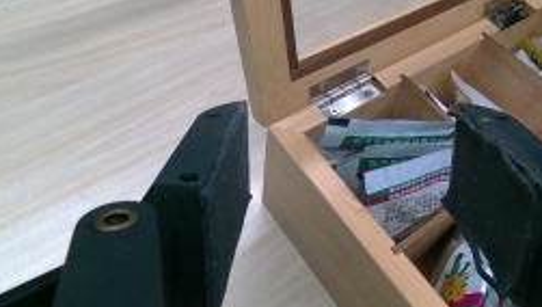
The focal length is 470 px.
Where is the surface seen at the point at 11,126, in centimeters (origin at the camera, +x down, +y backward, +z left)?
(-1.8, -30.7, 16.1)

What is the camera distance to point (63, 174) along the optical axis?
0.290 metres

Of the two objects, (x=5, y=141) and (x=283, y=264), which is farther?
(x=5, y=141)

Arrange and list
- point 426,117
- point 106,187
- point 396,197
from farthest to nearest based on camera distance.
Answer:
point 106,187, point 426,117, point 396,197

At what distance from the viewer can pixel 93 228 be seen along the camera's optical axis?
0.070 m

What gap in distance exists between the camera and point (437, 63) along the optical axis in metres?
0.254

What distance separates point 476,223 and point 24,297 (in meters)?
0.078

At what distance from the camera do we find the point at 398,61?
0.824ft

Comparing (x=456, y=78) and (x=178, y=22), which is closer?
(x=456, y=78)

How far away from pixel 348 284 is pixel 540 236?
159 mm

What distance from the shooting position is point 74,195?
11.09 inches

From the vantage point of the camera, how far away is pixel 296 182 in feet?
0.731

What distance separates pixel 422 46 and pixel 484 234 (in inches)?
7.50

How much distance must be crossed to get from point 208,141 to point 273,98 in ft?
0.434

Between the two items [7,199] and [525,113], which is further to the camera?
[7,199]

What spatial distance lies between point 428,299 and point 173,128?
194 millimetres

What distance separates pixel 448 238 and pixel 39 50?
11.83 inches

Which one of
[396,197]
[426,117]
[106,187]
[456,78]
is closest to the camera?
[396,197]

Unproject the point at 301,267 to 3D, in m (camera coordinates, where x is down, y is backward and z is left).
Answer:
(0.062, -0.263, -0.017)

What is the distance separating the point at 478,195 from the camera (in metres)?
0.090

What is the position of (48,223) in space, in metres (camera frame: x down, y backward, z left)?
(0.038, -0.272, 0.121)

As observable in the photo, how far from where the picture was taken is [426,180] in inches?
8.10

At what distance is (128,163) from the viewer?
295mm
